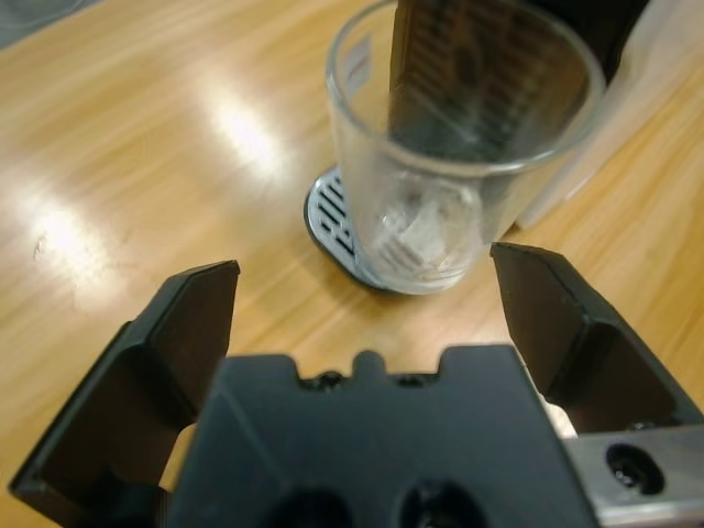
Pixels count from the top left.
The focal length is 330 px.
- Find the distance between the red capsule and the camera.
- No red capsule in view, so I can't say.
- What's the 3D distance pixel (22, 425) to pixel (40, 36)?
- Approximately 33.7 cm.
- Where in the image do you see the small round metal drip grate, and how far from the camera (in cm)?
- (331, 215), 16.7 cm
